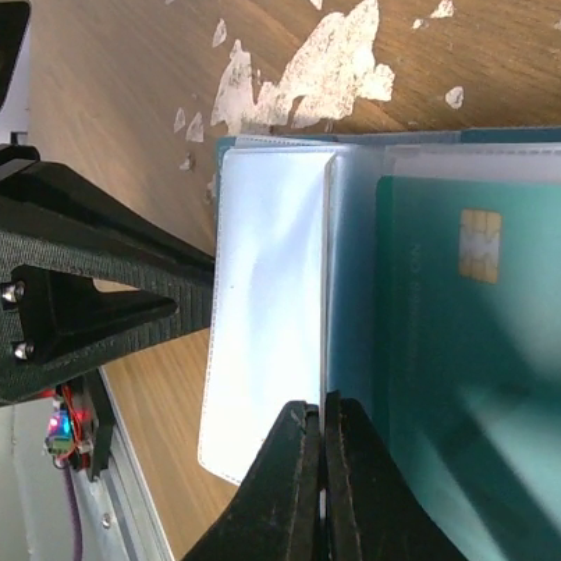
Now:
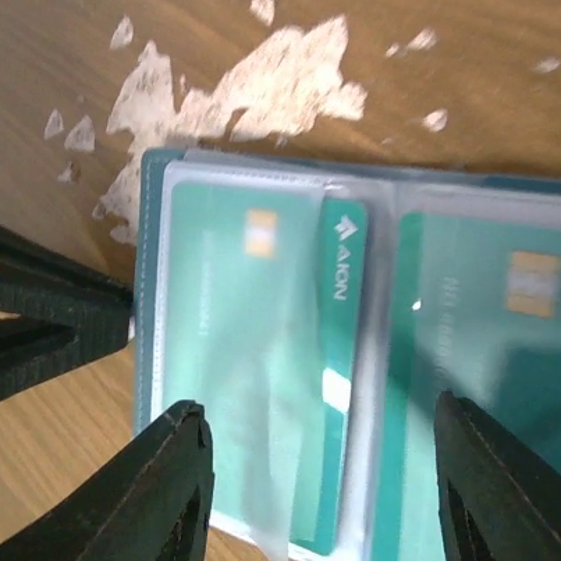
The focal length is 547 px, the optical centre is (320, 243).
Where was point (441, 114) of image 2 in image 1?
[460, 91]
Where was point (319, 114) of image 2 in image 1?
[357, 98]
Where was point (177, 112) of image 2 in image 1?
[255, 103]
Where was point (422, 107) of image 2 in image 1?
[443, 84]
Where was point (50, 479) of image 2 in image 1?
[181, 428]
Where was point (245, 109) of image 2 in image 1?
[302, 97]
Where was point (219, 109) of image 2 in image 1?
[283, 98]
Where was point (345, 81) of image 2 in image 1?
[378, 61]
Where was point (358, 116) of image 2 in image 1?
[388, 97]
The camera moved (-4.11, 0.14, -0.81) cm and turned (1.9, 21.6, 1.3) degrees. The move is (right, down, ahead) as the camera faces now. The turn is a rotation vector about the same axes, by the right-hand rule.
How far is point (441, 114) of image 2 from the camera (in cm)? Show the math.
Match in image 1: (460, 91)
Lens distortion: small
With the camera's turn undone = (460, 91) rotated by (-1.9, -21.6, -1.3) degrees = (247, 113)
Shift in x = 247 - 441 = -194 px
Pixels from centre = 247 - 320 = -73 px
Depth = (focal length × move right - pixels from centre × move ahead) / shift = (547 × (-4.11) - (-73) × (-0.81)) / (-194) = (-2248.17 - 59.13) / (-194) = -2307.3 / (-194) = 11.9 cm
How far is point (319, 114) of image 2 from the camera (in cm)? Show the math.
Match in image 1: (357, 98)
Lens distortion: small
With the camera's turn undone = (357, 98) rotated by (-1.9, -21.6, -1.3) degrees = (142, 113)
Shift in x = 142 - 319 = -177 px
Pixels from centre = 142 - 320 = -178 px
Depth = (focal length × move right - pixels from centre × move ahead) / shift = (547 × (-4.11) - (-178) × (-0.81)) / (-177) = (-2248.17 - 144.18) / (-177) = -2392.35 / (-177) = 13.5 cm
